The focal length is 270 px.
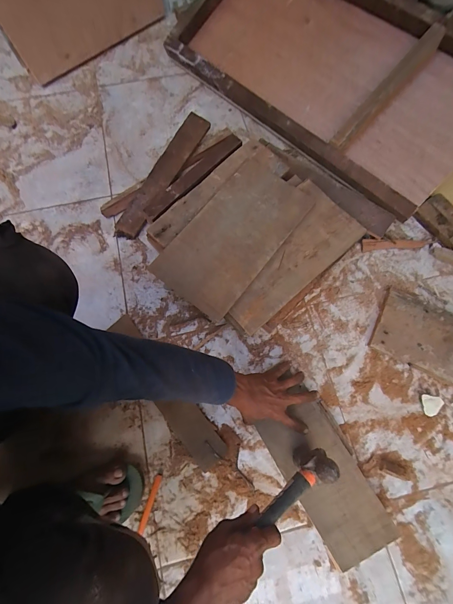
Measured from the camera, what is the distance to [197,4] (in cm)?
79.4

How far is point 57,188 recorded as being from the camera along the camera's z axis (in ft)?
2.34

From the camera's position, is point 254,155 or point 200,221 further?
point 254,155

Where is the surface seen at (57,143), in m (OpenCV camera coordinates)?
(-0.467, -0.439, 0.760)

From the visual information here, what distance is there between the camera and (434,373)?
56.8 cm

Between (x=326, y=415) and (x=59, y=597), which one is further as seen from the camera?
(x=326, y=415)

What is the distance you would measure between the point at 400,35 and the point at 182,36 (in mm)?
564

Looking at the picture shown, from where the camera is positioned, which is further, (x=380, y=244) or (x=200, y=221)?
(x=380, y=244)

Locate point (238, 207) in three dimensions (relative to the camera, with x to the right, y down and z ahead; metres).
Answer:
(0.027, -0.204, 0.595)

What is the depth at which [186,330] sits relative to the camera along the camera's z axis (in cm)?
61.2

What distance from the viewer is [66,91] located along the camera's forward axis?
0.81 meters

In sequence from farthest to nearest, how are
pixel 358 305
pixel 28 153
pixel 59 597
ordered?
pixel 28 153 > pixel 358 305 > pixel 59 597

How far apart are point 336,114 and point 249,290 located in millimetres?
566

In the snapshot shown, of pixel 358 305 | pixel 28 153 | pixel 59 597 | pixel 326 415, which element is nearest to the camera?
pixel 59 597

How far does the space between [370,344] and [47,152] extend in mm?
966

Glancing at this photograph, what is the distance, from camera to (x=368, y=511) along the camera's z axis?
48.1 centimetres

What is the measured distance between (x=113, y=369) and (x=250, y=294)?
1.121 ft

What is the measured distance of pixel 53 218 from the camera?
0.69 m

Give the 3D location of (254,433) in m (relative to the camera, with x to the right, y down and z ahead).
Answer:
(0.056, 0.262, 0.548)

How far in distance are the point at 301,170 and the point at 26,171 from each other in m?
0.72

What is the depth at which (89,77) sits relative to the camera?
0.84 metres

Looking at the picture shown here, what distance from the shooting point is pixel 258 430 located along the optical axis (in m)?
0.53

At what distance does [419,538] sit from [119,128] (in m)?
1.16
